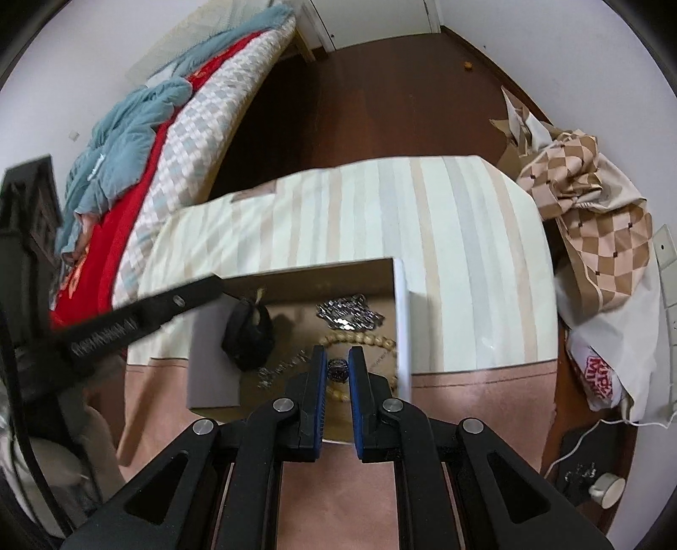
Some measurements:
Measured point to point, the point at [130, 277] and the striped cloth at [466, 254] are 528 millimeters apart.
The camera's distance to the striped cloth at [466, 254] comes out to 214 millimeters.
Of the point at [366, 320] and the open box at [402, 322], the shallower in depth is the open box at [402, 322].
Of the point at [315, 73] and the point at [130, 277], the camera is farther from the point at [315, 73].
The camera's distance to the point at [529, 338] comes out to 172 millimeters.
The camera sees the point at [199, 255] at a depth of 328 millimeters.
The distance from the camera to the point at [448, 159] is 250 millimeters.
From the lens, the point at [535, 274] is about 182 millimeters away.
